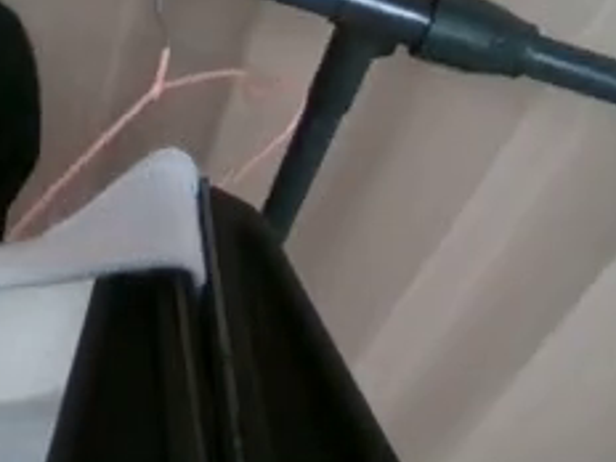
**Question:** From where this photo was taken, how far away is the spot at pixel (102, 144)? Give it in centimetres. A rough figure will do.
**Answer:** 84cm

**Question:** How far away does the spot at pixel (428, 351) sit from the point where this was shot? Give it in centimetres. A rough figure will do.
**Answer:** 97cm

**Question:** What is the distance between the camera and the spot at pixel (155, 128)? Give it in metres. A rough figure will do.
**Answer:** 0.82m

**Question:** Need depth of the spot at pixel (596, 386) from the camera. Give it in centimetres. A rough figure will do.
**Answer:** 96cm

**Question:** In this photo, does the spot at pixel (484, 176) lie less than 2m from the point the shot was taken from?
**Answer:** yes

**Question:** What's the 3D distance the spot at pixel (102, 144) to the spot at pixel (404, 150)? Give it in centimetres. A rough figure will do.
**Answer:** 28cm

